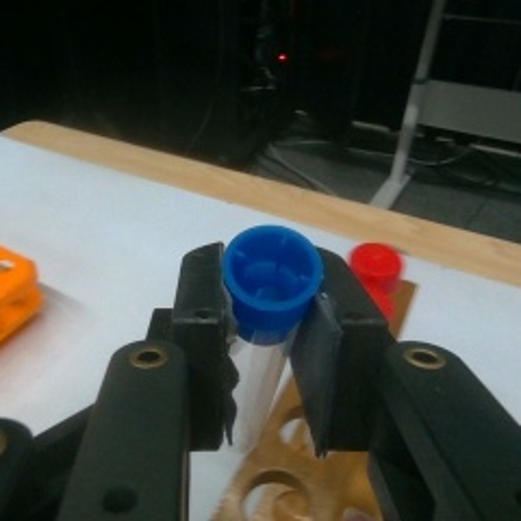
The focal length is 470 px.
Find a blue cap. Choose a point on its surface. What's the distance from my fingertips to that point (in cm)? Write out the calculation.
Where the fingertips would meet: at (249, 287), depth ≈ 11.2 cm
Blue cap: at (272, 263), depth ≈ 8.7 cm
Ahead = object depth - fingertip depth = 8.7 - 11.2 = -2.5 cm
Right of the fingertips ≈ 0.2 cm
Down from the fingertips ≈ -0.6 cm
Total distance = sqrt(ahead^2 + right^2 + down^2) = sqrt((-2.5)^2 + 0.2^2 + (-0.6)^2) = 2.6 cm
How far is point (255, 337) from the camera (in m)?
0.09
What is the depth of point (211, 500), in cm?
23.7
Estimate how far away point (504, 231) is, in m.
1.49
